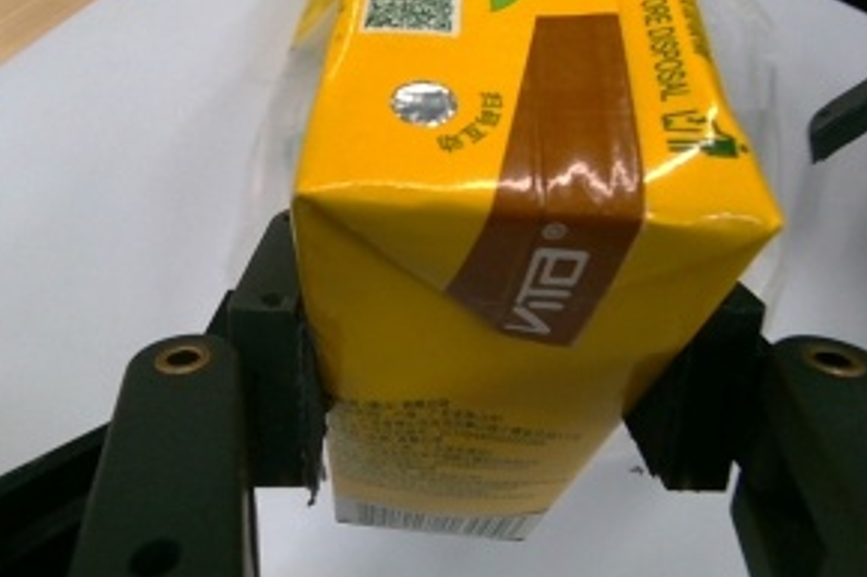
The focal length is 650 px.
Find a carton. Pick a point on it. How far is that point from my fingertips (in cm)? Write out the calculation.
Where the fingertips would meet: at (455, 254), depth ≈ 11.2 cm
Carton: at (518, 183), depth ≈ 5.9 cm
Ahead = object depth - fingertip depth = 5.9 - 11.2 = -5.3 cm
Right of the fingertips ≈ 0.1 cm
Down from the fingertips ≈ -0.7 cm
Straight-line distance = √(ahead² + right² + down²) = √((-5.3)² + 0.1² + (-0.7)²) = 5.3 cm
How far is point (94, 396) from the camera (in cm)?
23.6
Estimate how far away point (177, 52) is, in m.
0.322
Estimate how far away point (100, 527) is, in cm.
5.1
